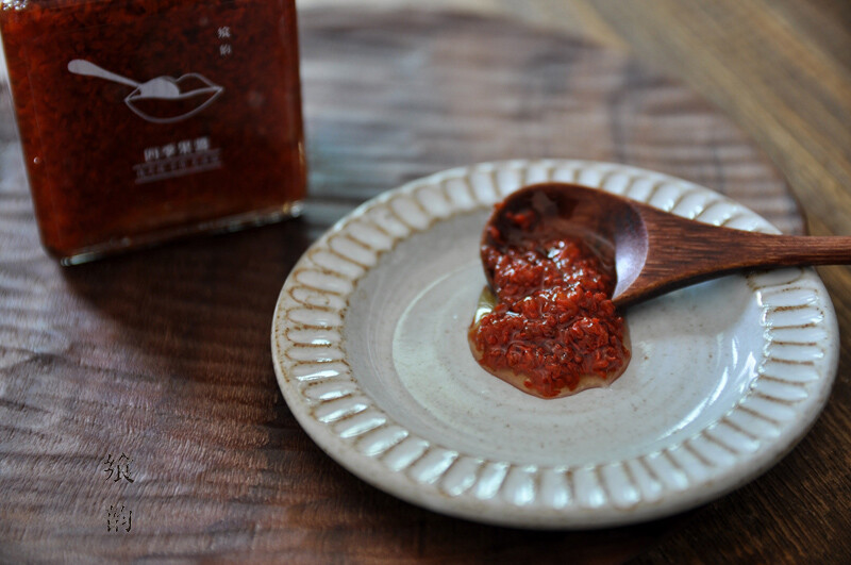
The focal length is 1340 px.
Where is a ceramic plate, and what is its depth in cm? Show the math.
Pixel: (511, 437)
Edge pixels: (272, 335), (826, 395)
Size in the image = √((826 − 272)² + (395 − 335)²) = 557 px
Real size ≈ 15.2 cm
Distance = focal length × real size ÷ size in the image = 1340 × 15.2 ÷ 557 = 36.6 cm
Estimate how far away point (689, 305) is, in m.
0.39
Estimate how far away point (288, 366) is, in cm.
36.3
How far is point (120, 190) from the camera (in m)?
0.41
